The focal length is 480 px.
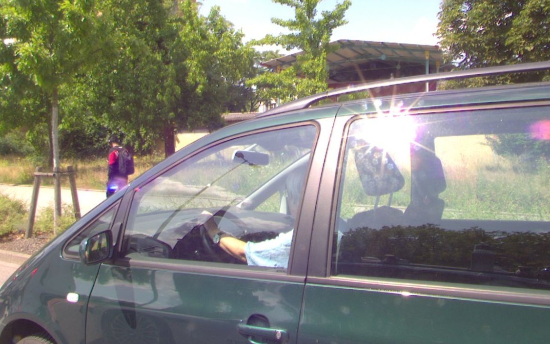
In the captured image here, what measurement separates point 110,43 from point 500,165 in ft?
25.8

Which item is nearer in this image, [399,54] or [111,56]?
[111,56]

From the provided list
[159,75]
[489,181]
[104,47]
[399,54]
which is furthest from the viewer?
[399,54]

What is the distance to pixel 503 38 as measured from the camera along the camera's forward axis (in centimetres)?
1345

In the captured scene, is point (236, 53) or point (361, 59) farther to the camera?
point (361, 59)

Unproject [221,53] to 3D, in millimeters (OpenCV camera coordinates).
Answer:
(-1907, -4022, 16848)

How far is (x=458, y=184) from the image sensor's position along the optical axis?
4.80 feet

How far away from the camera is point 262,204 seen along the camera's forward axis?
11.6 feet

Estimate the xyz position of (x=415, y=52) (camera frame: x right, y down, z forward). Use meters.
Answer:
(11.84, -9.76, 40.62)

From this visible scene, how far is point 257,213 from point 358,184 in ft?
6.03

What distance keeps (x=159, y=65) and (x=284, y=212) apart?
16924 mm

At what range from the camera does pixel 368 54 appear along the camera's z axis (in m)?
48.6

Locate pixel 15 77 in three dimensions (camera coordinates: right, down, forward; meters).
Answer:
(-4.19, -1.46, 7.59)

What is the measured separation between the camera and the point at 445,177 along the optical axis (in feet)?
4.79

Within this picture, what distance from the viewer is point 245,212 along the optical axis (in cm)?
358

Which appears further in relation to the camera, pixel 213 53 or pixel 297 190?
pixel 213 53

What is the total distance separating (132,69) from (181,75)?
7.19 feet

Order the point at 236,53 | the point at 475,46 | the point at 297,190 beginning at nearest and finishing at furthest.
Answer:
1. the point at 297,190
2. the point at 475,46
3. the point at 236,53

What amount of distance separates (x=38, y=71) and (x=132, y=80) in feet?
39.9

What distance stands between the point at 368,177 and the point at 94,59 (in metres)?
7.42

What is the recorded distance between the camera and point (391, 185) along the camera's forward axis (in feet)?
5.27

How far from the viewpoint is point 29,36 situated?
7379 millimetres

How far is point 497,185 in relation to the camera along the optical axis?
141 centimetres
